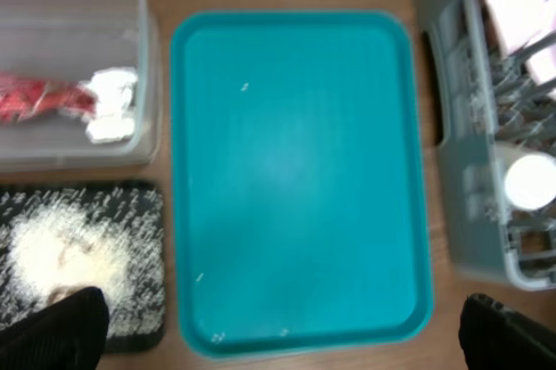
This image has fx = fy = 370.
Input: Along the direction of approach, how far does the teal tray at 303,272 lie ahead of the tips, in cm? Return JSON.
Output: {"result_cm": 28.3}
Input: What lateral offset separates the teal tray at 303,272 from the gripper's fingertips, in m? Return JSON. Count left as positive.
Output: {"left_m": -0.022}
